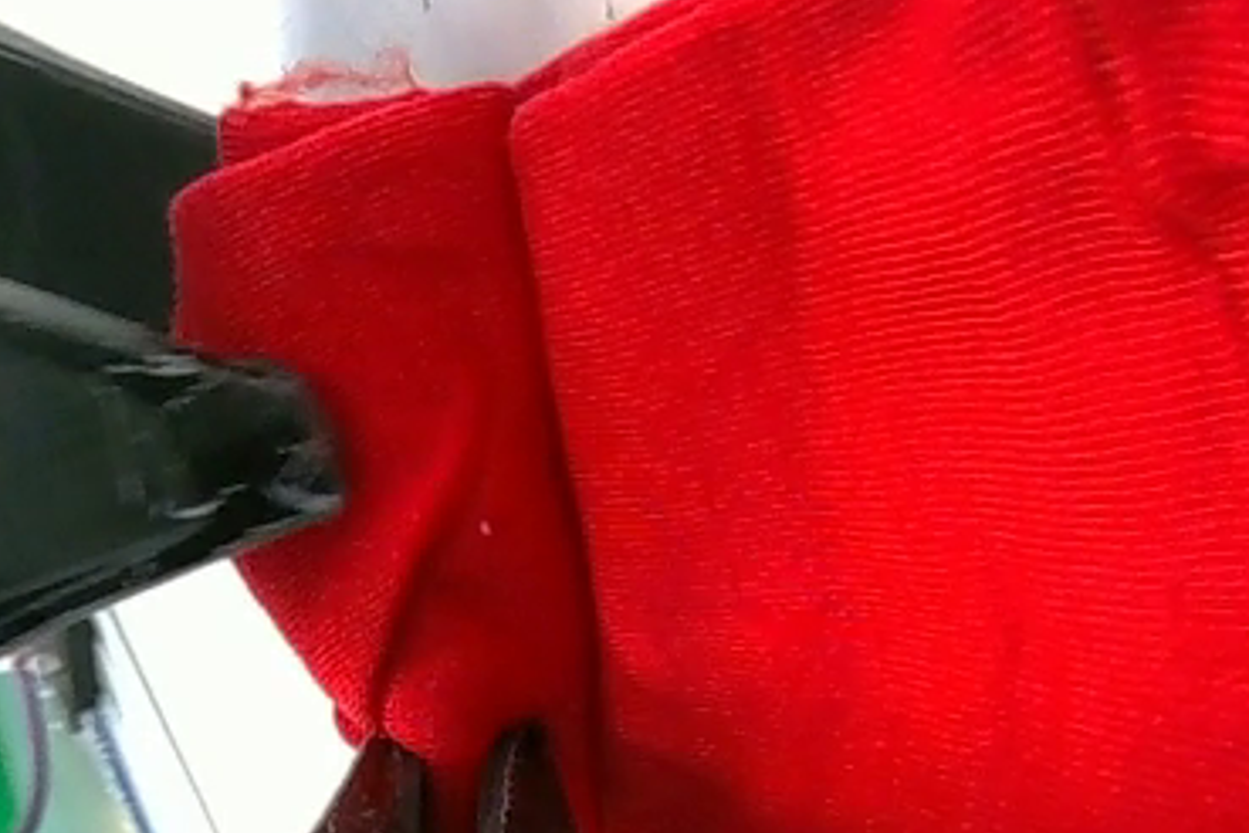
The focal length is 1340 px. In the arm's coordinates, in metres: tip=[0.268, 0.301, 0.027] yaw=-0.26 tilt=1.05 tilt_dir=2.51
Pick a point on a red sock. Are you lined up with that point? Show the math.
Red sock: at (956, 394)
Where the gripper would land if lowered straight down: (564, 711)
Gap right in the image ~ 0.047 m
Gap up in the image ~ 0.057 m
Image right, in the arm's axes = (cos(yaw), sin(yaw)) = (cos(-0.26), sin(-0.26)) = (0.966, -0.257)
Image up, in the arm's axes = (-sin(yaw), cos(yaw)) = (0.257, 0.966)
Move = gap right * image right + gap up * image up = 0.047 * (0.966, -0.257) + 0.057 * (0.257, 0.966) = (0.060, 0.043) m
Target = tip + move = (0.268, 0.301) + (0.060, 0.043) = (0.328, 0.344) m
Distance to move = sqrt(0.060**2 + 0.043**2) = 0.074 m
Lined up (within 0.02 m)? 0.074 >= 0.02, so no
